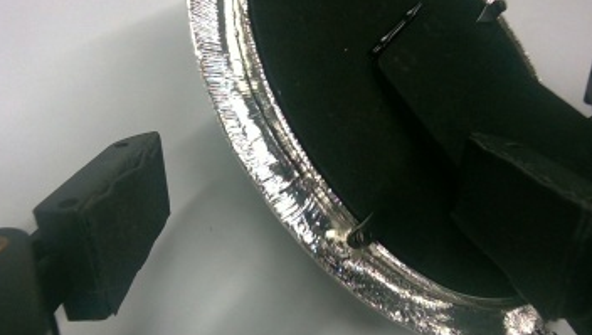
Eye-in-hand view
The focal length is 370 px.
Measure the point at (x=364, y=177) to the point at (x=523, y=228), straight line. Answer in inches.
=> Around 1.5 in.
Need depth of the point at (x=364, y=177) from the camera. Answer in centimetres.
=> It's 9.6 cm away.
